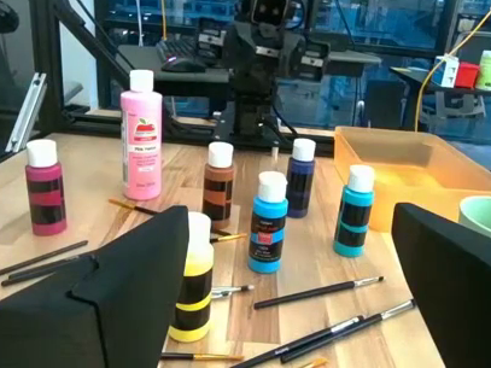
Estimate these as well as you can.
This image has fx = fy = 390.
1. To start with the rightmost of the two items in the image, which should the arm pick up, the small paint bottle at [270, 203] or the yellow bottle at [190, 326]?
The small paint bottle
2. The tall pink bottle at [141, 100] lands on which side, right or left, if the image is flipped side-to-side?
Right
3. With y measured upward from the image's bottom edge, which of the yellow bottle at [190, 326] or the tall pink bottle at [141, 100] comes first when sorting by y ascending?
The yellow bottle
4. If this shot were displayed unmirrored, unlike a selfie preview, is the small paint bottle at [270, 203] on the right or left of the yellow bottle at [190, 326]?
Right
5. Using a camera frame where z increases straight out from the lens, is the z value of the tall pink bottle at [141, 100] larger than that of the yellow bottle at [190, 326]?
Yes
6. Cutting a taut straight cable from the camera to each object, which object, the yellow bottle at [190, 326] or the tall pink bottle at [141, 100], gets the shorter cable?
The yellow bottle
